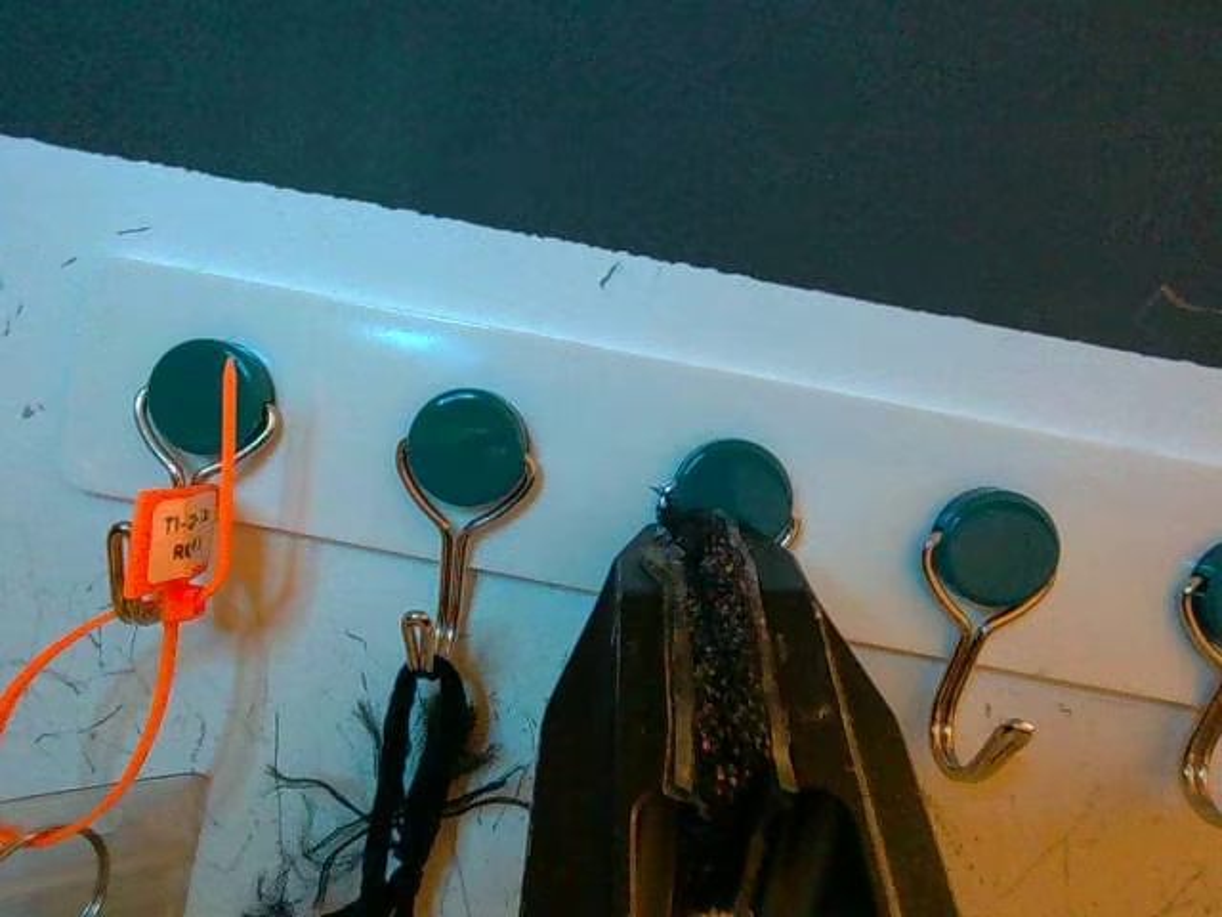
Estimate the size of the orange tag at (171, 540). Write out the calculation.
Actual span ≈ 1.3 cm
Edge pixels: (165, 585), (179, 488)
Span in pixels = √((179 − 165)² + (585 − 488)²) = 98 px
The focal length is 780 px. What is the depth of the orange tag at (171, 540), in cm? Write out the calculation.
Distance from the camera = focal length × actual span ÷ span in pixels = 780 × 1.3 ÷ 98 = 10.3 cm
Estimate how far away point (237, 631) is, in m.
0.121
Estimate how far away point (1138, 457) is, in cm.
12.1
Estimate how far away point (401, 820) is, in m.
0.117
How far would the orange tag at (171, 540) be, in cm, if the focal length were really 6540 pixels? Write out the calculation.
Distance from the camera = focal length × actual span ÷ span in pixels = 6540 × 1.3 ÷ 98 = 86.8 cm
